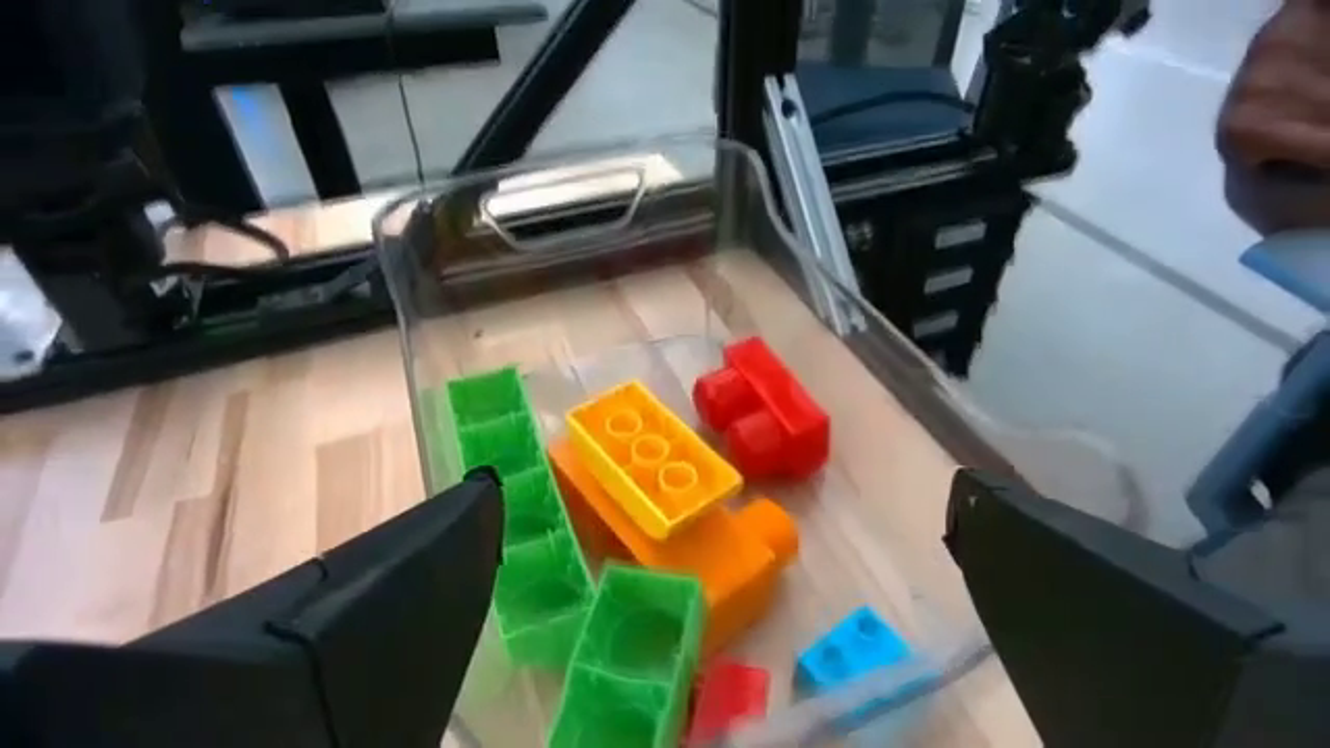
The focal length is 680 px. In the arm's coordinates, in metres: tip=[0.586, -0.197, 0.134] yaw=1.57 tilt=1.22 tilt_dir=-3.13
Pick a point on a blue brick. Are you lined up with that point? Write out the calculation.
Blue brick: at (861, 645)
Where the gripper would land, going straight down: below the picture
Offset right in the picture: about 0.050 m
Offset up in the picture: about 0.042 m
Picture right, in the arm's axes = (cos(yaw), sin(yaw)) = (cos(1.57), sin(1.57)) = (0.001, 1.000)
Picture up, in the arm's axes = (-sin(yaw), cos(yaw)) = (-1.000, 0.001)
Move = offset right * picture right + offset up * picture up = 0.050 * (0.001, 1.000) + 0.042 * (-1.000, 0.001) = (-0.042, 0.050) m
Goal = tip + move = (0.586, -0.197) + (-0.042, 0.050) = (0.544, -0.147) m
Length of the move = sqrt((-0.042)^2 + 0.050^2) = 0.065 m
Lined up (within 0.02 m)? 0.065 >= 0.02, so no
